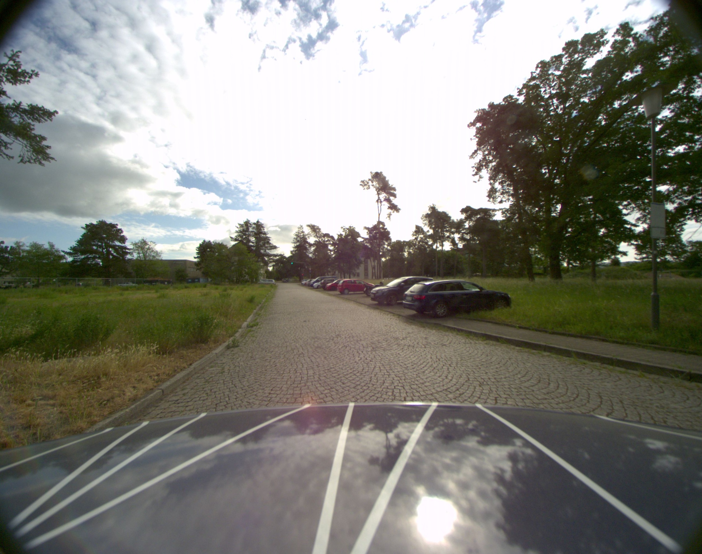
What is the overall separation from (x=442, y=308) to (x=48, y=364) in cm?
1046

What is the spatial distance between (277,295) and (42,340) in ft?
64.1

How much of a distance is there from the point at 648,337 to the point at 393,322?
6.50 m

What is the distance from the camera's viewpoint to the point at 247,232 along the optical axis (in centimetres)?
7943

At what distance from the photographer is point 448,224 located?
6667cm

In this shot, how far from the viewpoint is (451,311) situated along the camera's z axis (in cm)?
950

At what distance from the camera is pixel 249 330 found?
8.68 m

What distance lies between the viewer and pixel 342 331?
7642 millimetres

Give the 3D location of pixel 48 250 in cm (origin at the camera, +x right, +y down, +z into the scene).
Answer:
(-8302, -807, 6724)

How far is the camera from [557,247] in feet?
87.5

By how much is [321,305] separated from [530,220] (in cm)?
2281

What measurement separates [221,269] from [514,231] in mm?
55370

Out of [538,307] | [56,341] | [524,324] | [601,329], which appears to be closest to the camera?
[56,341]

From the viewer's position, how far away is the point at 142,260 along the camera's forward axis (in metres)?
71.5

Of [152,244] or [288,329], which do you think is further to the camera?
[152,244]

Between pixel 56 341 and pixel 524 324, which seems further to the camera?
pixel 524 324

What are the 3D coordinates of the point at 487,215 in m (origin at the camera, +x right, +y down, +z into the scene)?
(34.44, -16.48, 62.97)

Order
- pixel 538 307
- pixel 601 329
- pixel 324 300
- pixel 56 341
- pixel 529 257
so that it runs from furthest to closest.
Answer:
pixel 529 257 → pixel 324 300 → pixel 538 307 → pixel 601 329 → pixel 56 341

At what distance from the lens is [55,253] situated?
67831 mm

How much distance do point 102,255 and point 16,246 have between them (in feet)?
95.0

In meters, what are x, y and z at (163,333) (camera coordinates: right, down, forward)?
(-4.32, 1.22, 5.63)

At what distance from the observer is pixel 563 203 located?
2946cm
